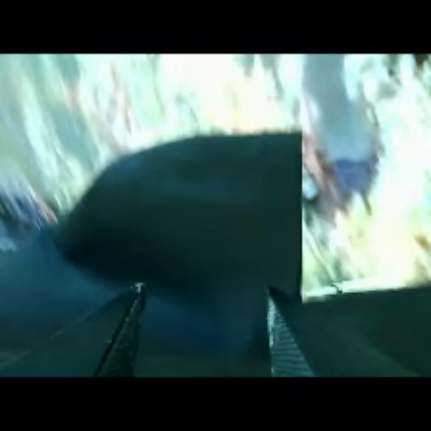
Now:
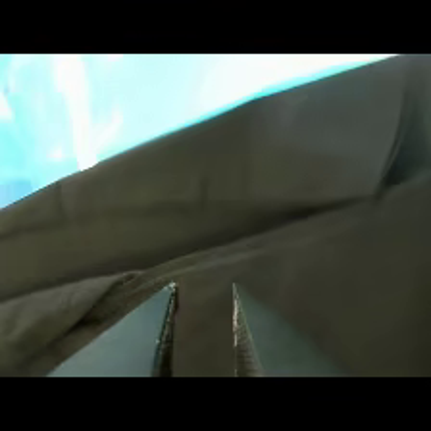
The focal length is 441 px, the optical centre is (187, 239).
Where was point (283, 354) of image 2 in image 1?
on the gripper
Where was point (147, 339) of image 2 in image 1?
on the gripper
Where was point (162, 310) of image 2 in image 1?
on the gripper
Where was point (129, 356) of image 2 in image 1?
on the gripper
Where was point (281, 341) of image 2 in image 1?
on the gripper
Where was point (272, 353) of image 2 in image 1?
on the gripper
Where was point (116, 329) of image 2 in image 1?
on the gripper
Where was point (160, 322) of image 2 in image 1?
on the gripper
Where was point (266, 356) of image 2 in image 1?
on the gripper
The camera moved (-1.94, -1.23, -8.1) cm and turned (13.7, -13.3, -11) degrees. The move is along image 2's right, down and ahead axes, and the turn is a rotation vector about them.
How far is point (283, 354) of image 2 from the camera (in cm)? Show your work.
Match in image 1: it moves with the camera, so can't triangulate
Depth by eye ~ 11.0 cm
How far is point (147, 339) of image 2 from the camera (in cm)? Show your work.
Match in image 1: it moves with the camera, so can't triangulate
Depth by eye ~ 12.1 cm
